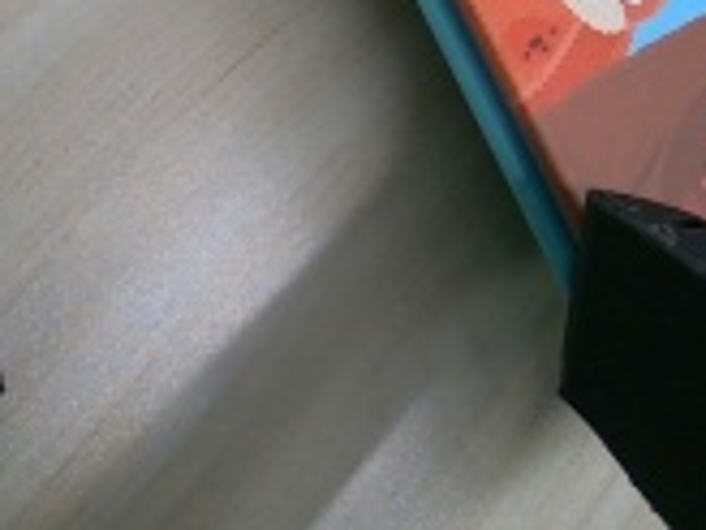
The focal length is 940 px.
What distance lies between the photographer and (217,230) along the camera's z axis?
125 mm

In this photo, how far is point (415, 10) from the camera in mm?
142

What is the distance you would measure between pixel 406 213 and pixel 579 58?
35 millimetres

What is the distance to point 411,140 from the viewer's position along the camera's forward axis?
0.139 m

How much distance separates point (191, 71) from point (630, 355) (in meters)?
0.067

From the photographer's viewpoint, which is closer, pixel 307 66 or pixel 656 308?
pixel 656 308

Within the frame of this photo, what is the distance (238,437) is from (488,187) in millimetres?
53

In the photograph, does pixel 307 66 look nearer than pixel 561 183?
No

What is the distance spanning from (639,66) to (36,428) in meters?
0.085

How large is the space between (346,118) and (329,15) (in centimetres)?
1.6

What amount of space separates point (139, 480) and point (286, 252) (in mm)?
36

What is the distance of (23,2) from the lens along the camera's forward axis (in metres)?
0.118

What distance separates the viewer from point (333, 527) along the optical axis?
127 mm

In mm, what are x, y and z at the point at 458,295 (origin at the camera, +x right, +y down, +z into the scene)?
(14, 4, 139)

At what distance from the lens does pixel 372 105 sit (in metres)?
0.137

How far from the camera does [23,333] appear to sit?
11.3 cm

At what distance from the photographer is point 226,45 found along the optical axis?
0.423ft

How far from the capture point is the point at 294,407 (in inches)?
4.98

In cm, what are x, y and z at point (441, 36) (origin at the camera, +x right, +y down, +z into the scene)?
(1.2, -3.2, 13.0)

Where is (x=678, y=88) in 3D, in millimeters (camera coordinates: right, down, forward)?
(39, -22, 119)
